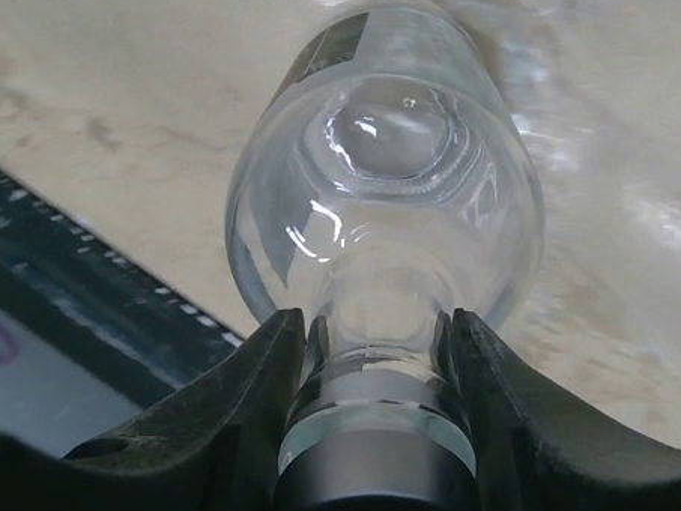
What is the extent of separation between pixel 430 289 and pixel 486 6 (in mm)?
167

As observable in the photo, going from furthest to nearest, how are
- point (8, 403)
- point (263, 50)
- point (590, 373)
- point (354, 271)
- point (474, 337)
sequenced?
point (8, 403) > point (590, 373) > point (263, 50) > point (354, 271) > point (474, 337)

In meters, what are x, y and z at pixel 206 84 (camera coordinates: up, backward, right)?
(0.090, -0.346, -0.070)

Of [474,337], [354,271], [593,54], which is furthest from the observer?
[593,54]

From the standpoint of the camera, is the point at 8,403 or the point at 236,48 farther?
the point at 8,403

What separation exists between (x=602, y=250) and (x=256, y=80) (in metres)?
0.193

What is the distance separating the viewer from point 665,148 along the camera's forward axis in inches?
11.00

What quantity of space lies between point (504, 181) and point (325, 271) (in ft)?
0.169

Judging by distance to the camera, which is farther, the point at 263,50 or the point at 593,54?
the point at 263,50

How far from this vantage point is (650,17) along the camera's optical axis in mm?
256

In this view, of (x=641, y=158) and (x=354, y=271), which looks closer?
(x=354, y=271)

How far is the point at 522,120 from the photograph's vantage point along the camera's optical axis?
11.66 inches

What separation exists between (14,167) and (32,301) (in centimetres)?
10.0

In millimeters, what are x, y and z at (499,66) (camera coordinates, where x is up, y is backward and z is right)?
(85, -288, 72)

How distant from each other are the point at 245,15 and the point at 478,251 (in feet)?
0.679

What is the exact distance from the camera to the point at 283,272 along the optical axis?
174 mm

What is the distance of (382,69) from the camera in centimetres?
16.8

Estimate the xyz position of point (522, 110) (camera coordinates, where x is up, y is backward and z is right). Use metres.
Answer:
(0.067, -0.294, 0.084)

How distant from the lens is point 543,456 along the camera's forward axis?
0.077m

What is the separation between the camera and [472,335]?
5.28 inches

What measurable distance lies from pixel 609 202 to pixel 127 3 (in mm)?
261

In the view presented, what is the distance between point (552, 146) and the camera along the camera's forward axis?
0.976 ft

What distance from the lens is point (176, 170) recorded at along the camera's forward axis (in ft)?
1.248
